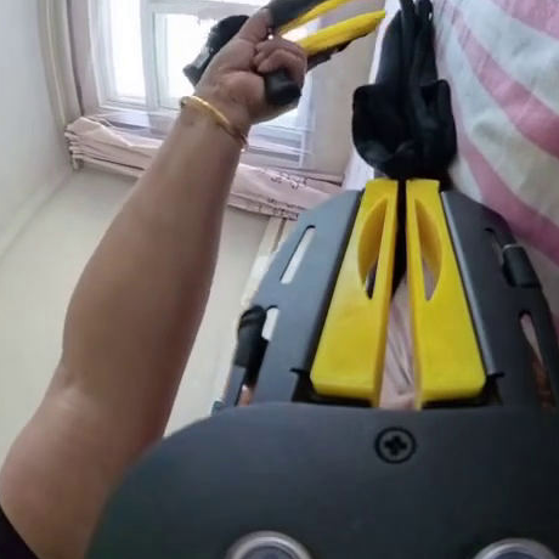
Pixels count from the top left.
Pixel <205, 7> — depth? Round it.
Approx. 2.8 m

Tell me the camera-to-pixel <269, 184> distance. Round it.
Approx. 3.5 m

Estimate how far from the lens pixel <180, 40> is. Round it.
Approx. 3.1 m

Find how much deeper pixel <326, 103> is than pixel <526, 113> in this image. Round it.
Approx. 2.8 m

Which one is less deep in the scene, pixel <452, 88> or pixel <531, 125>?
Pixel <531, 125>

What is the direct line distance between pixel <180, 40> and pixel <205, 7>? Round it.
Approx. 0.5 m

